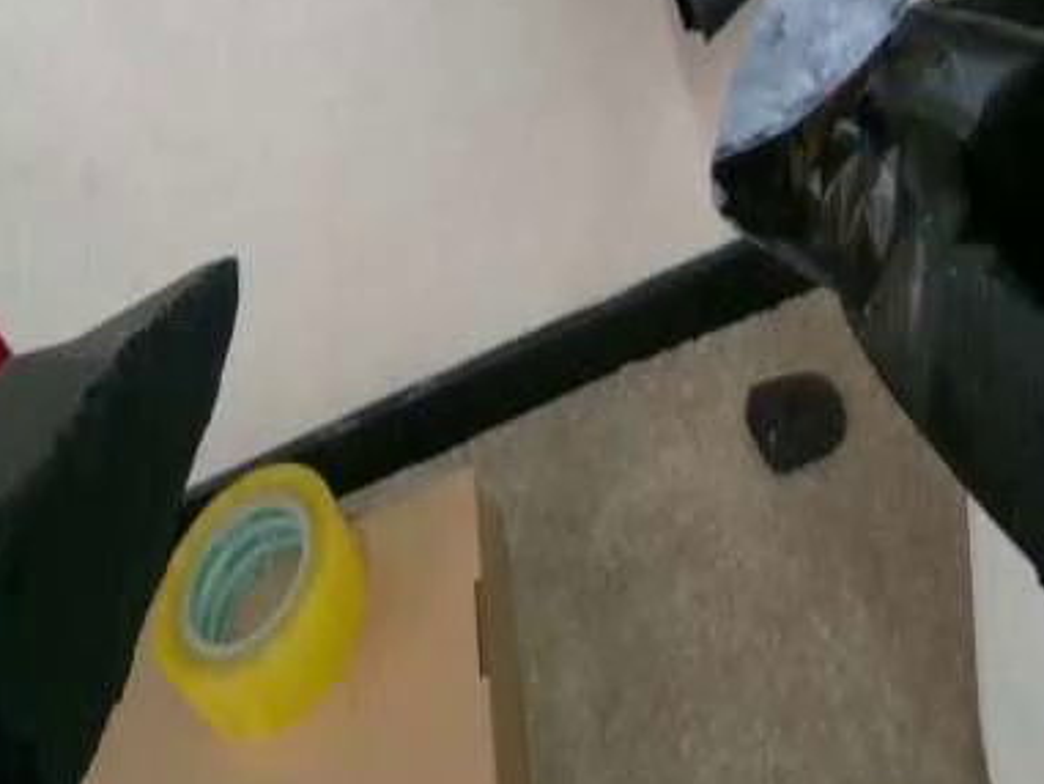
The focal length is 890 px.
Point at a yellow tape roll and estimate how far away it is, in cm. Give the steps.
Position in the image: (253, 645)
Edge pixels: (193, 529), (340, 676)
Apparent size = √((340 - 193)² + (676 - 529)²) = 208 px
Physical size ≈ 12.2 cm
Distance = focal length × physical size / apparent size = 890 × 12.2 / 208 = 52.2 cm
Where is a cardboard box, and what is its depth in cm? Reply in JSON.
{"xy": [404, 779], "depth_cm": 46.7}
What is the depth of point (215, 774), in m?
0.506
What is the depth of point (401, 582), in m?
0.540
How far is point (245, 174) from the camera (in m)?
0.553
